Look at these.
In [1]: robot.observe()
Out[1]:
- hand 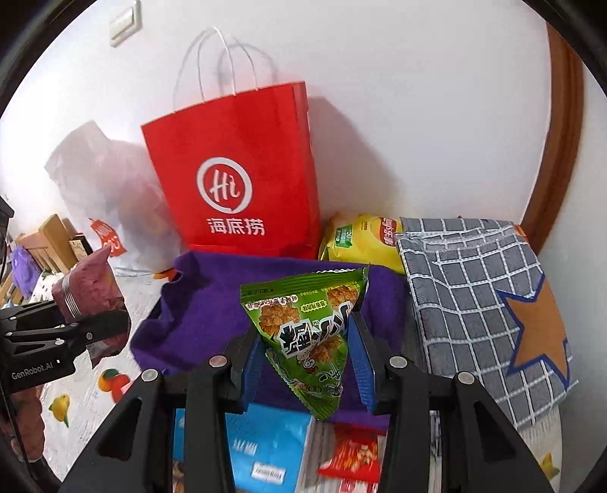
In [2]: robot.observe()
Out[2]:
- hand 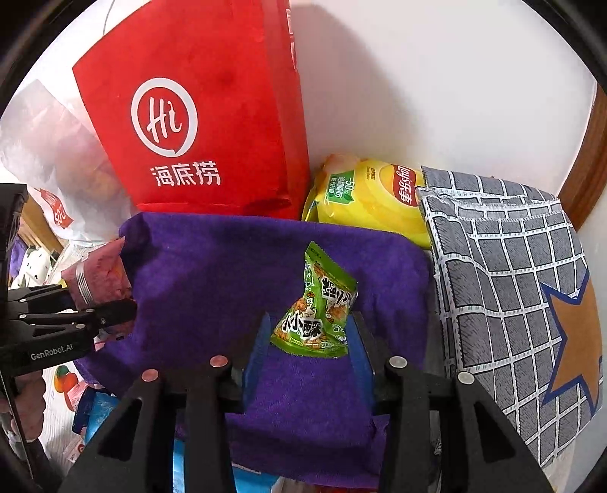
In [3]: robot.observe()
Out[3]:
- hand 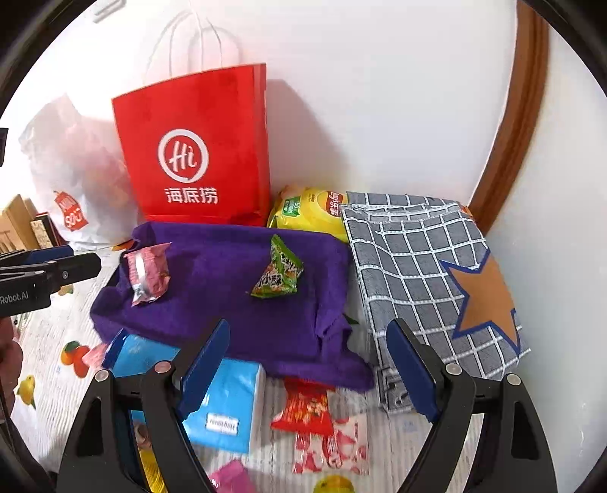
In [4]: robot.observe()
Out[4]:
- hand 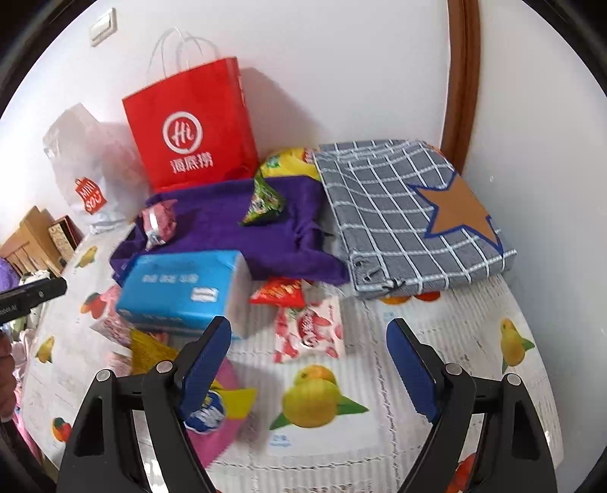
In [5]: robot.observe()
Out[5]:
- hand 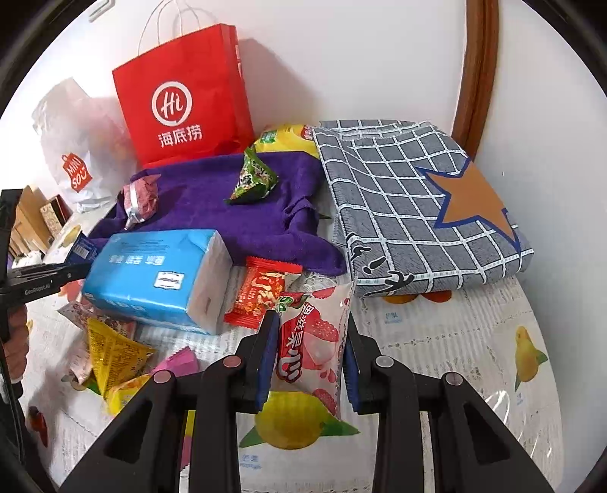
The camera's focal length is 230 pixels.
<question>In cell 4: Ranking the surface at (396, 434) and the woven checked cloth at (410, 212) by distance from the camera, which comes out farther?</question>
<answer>the woven checked cloth at (410, 212)</answer>
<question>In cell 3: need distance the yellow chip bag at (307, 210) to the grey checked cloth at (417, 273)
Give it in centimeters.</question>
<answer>19.7 centimeters</answer>
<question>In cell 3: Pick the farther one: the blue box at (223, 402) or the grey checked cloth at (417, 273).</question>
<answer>the grey checked cloth</answer>
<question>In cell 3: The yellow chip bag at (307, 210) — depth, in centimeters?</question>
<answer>37.5 centimeters</answer>
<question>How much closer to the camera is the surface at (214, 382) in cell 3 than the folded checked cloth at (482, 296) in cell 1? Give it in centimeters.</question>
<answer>9.4 centimeters</answer>
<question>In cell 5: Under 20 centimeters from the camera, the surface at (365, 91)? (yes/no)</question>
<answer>no</answer>
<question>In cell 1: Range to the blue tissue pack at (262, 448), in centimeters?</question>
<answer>14.1 centimeters</answer>
